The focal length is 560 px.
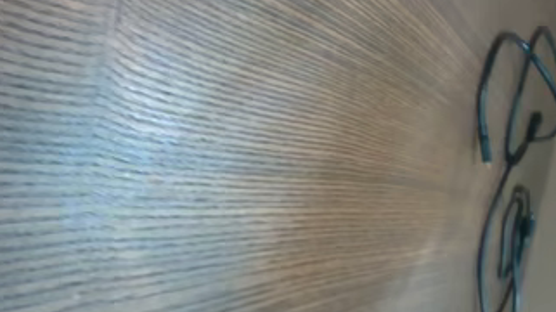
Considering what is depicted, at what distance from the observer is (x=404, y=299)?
366mm

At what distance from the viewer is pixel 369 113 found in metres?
0.266

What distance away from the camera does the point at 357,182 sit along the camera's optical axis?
0.268 metres

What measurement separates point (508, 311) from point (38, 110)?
2.588 feet

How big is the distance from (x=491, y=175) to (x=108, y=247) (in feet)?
1.474

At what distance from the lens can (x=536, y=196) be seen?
0.804m

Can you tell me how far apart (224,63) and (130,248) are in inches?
2.42

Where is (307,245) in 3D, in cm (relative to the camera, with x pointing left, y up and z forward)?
(-1.2, -3.8, 23.5)

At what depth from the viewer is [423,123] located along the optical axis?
33.4 cm

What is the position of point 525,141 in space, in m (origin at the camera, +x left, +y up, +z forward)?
(-0.281, 0.016, 0.638)

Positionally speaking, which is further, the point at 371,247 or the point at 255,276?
the point at 371,247

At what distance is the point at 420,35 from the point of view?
1.002 feet

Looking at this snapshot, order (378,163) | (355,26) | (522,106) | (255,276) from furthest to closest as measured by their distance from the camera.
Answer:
(522,106) > (378,163) > (355,26) > (255,276)

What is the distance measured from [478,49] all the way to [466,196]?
12.1cm

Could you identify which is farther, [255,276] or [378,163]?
[378,163]

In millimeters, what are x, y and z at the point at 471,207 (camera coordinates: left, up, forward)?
(-166, -44, 477)

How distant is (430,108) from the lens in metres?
0.341

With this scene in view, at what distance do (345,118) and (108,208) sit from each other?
13.0cm

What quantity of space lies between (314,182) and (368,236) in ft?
0.241

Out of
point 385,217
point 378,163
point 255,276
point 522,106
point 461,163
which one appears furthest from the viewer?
point 522,106

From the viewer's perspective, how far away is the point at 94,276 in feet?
0.463

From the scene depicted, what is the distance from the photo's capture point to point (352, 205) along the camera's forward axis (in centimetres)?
26.8

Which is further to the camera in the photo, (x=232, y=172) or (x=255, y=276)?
(x=255, y=276)
